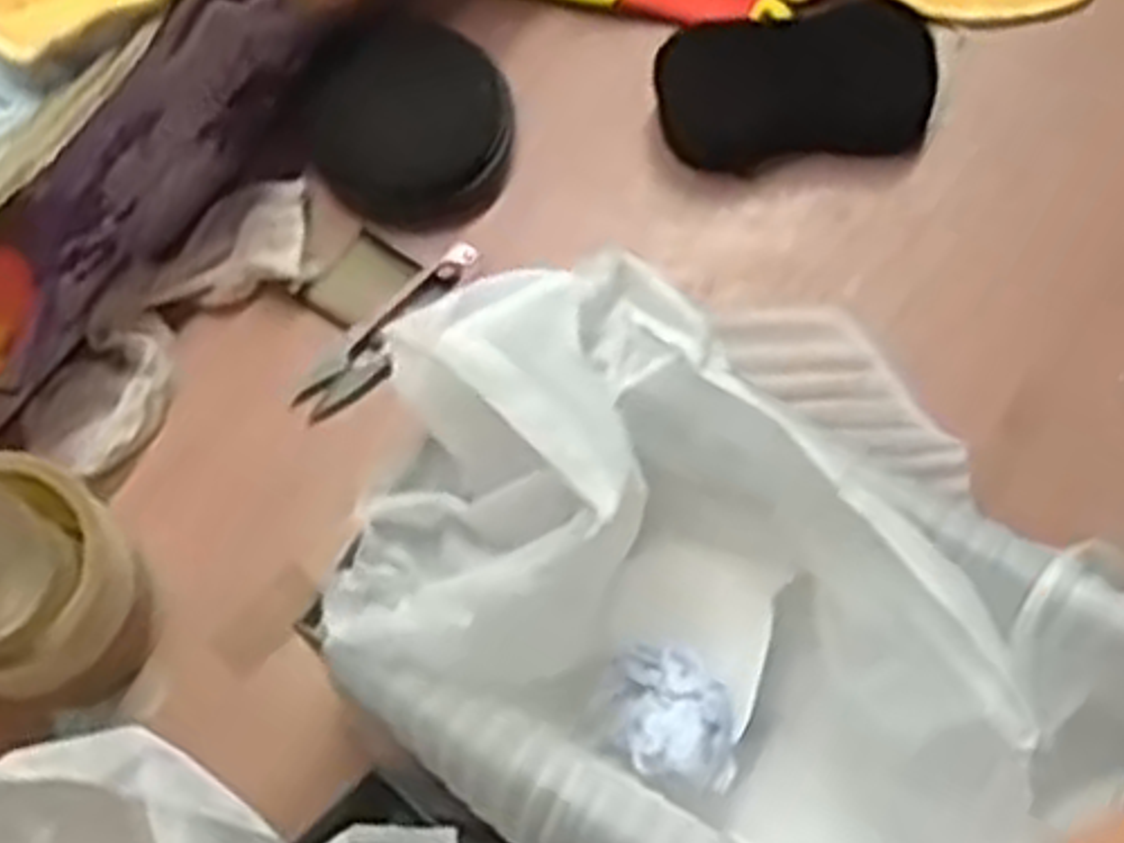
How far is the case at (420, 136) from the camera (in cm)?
69.4
